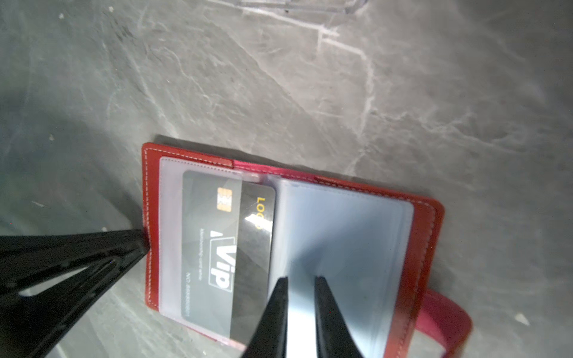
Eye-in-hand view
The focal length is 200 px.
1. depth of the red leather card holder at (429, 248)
9.0 cm
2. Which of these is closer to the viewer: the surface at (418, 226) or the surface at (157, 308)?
the surface at (418, 226)
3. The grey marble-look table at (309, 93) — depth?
9.7 cm
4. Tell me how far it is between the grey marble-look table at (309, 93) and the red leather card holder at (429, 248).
8.5 cm
